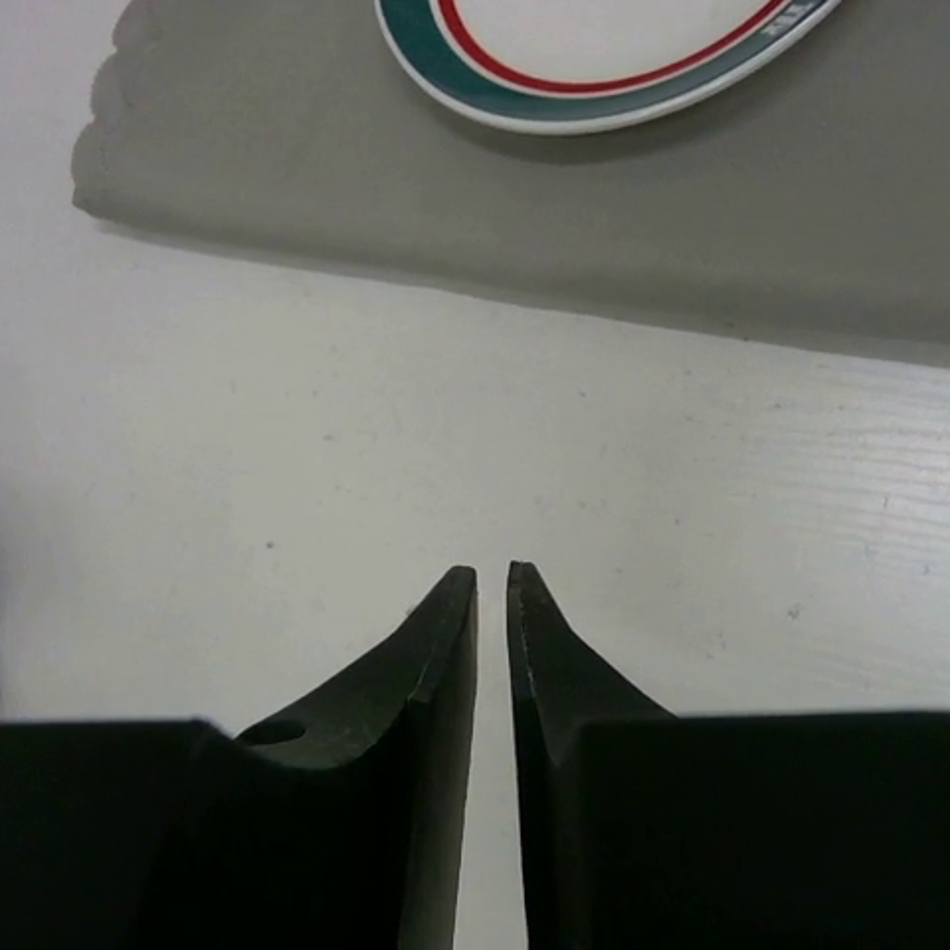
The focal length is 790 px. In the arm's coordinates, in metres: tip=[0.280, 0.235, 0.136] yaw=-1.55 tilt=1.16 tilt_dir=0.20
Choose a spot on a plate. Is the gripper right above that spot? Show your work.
Plate: pixel (541, 68)
Where the gripper would land: (640, 620)
Offset right in the picture ≈ -0.019 m
Offset up in the picture ≈ 0.192 m
Picture right, in the arm's axes = (cos(yaw), sin(yaw)) = (cos(-1.55), sin(-1.55)) = (0.021, -1.000)
Picture up, in the arm's axes = (-sin(yaw), cos(yaw)) = (1.000, 0.021)
Move = offset right × picture right + offset up × picture up = -0.019 × (0.021, -1.000) + 0.192 × (1.000, 0.021) = (0.192, 0.023) m
Goal = tip + move = (0.280, 0.235) + (0.192, 0.023) = (0.472, 0.258) m
Distance to move = √(0.192² + 0.023²) = 0.193 m
Lined up (within 0.02 m)? 0.193 ≥ 0.02, so no
